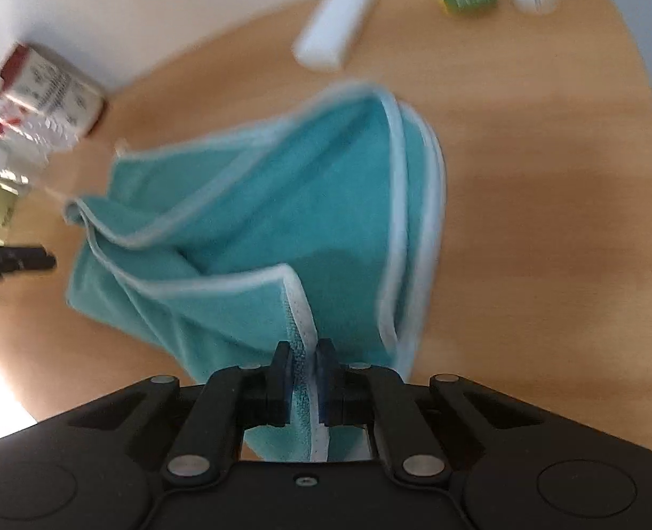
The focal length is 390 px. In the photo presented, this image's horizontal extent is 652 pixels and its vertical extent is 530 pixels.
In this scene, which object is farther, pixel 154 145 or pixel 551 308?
pixel 154 145

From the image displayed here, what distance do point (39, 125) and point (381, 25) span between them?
1.682 ft

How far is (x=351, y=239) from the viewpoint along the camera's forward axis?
22.6 centimetres

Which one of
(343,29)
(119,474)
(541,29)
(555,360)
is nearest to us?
(119,474)

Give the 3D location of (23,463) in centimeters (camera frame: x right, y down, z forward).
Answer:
(-4.9, 3.3, 4.6)

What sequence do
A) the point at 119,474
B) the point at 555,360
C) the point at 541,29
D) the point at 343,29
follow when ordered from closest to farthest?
the point at 119,474, the point at 555,360, the point at 541,29, the point at 343,29

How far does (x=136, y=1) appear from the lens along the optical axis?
1.147 feet

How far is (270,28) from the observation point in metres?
0.357

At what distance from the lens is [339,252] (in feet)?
0.746

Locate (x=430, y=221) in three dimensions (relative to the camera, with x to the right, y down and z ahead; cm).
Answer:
(5.6, -2.3, 20.7)

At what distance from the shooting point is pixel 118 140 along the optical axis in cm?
45.0

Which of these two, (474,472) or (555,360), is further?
(555,360)

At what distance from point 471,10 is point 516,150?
13.0 cm

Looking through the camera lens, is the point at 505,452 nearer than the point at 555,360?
Yes

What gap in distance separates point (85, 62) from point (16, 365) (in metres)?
0.453

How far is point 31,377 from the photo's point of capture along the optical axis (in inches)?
15.44

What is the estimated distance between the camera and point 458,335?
186mm

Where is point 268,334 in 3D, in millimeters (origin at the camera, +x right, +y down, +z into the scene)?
(-26, 32, 177)

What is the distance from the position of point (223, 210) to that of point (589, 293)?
8.90 inches

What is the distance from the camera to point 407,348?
0.194 meters

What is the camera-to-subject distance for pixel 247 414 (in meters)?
0.092

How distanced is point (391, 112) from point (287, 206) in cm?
8.8

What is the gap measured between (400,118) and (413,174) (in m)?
0.038
